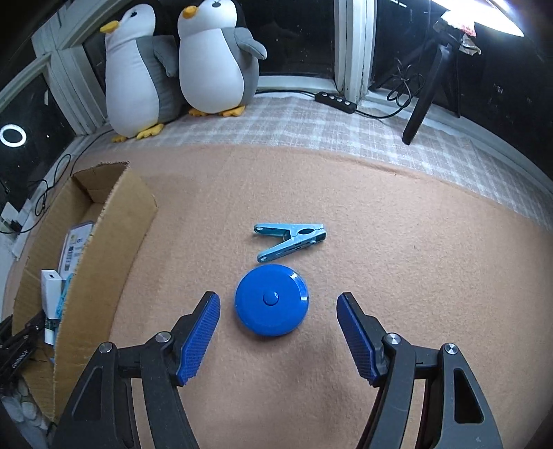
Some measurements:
Width across the blue round tape measure, please.
[1] 2.4 cm
[2] 4.9 cm

2

Could you work out the distance between the cardboard box at (110, 195) and the blue round tape measure at (271, 299)?
[1] 15.1 cm
[2] 32.4 cm

1

Is the blue clip or is the blue round tape measure the farther one from the camera?
[1] the blue clip
[2] the blue round tape measure

1

